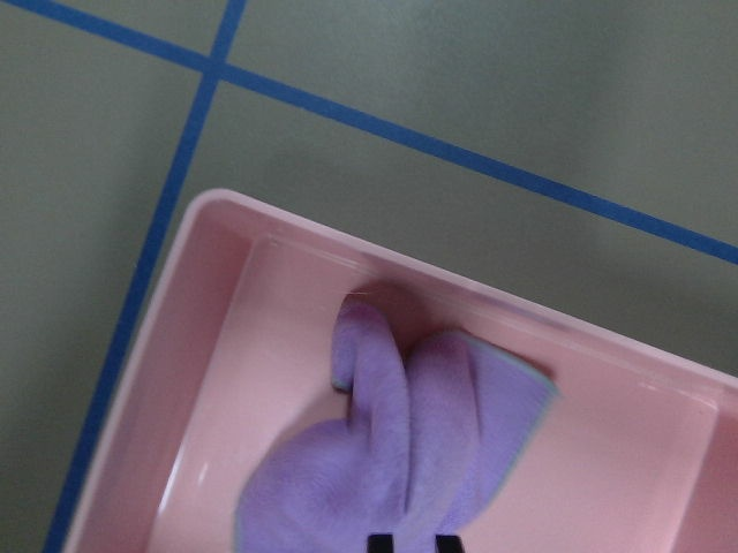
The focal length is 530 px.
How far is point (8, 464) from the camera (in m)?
0.313
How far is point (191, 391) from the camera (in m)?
0.299
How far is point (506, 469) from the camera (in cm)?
32.0
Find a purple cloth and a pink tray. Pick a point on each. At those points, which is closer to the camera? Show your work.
Purple cloth: pixel (404, 451), depth ≈ 25.5 cm
Pink tray: pixel (290, 226), depth ≈ 23.1 cm
Depths: 23.1 < 25.5
Answer: pink tray
